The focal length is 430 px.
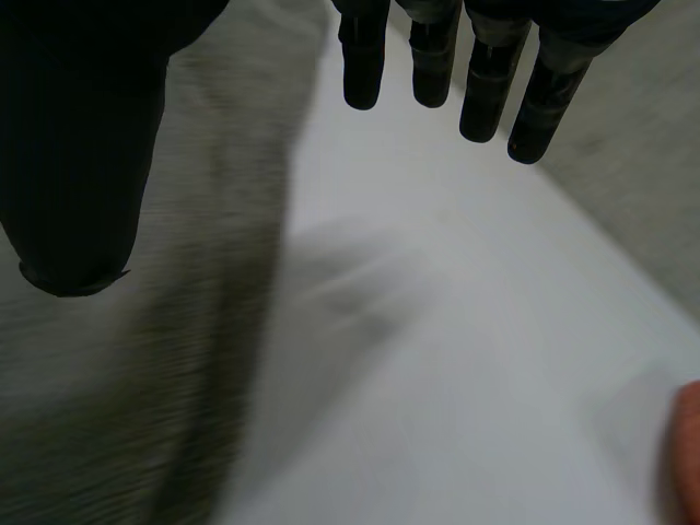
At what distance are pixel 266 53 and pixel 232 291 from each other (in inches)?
10.87

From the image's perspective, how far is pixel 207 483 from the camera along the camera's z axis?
0.162 metres

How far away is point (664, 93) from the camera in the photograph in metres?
0.532

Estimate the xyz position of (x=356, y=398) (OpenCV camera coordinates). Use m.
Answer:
(0.005, 0.071, 0.219)

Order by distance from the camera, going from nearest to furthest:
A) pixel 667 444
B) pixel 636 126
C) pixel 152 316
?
pixel 152 316 < pixel 667 444 < pixel 636 126

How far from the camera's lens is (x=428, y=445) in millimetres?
223

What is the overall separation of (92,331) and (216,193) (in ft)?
0.369

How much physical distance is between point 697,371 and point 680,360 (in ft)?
0.082

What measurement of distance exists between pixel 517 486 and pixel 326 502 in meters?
0.120

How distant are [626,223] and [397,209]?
0.428m

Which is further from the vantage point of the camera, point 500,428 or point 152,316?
point 500,428

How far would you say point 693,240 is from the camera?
0.555 metres

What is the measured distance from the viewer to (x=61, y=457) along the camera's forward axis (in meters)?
0.145

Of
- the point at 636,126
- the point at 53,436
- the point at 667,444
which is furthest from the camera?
the point at 636,126

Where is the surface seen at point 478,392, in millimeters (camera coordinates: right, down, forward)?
(82, 83, 267)

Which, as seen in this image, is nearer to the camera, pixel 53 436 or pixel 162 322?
pixel 53 436

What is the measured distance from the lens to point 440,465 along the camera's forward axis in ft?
0.720

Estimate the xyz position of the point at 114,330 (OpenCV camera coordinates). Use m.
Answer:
(-0.097, 0.030, 0.180)

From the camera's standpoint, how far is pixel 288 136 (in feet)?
1.105

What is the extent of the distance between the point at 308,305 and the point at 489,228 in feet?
0.797

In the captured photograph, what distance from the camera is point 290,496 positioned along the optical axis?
0.174 meters

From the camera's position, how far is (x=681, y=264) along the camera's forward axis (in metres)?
0.569

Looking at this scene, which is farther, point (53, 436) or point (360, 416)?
point (360, 416)
